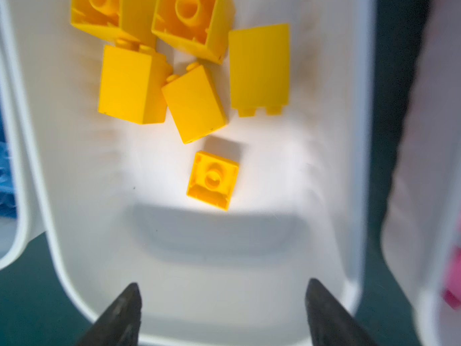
if the hand moves 0.16m straight ahead, does it still fall short of the lone brick at (x=212, y=180)
Answer yes or no.
=> No
Tell me the horizontal and vertical moves to align the end effector with the lone brick at (x=212, y=180). Give it in metres.
=> 0.002m left / 0.007m up
